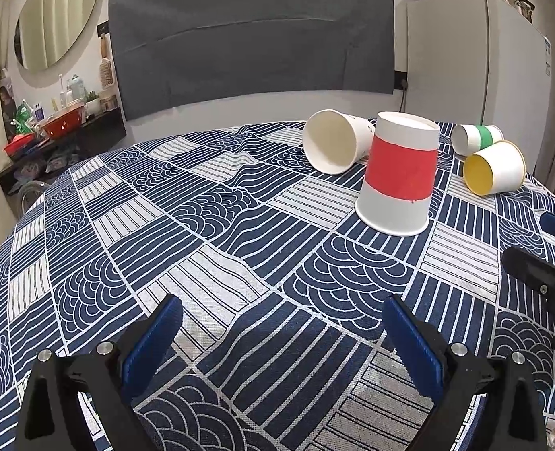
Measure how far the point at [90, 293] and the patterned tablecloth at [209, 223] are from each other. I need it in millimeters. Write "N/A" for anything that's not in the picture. 126 mm.
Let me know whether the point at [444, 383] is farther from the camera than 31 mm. Yes.
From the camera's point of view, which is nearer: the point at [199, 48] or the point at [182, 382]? The point at [182, 382].
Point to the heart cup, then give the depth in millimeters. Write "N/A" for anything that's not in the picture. N/A
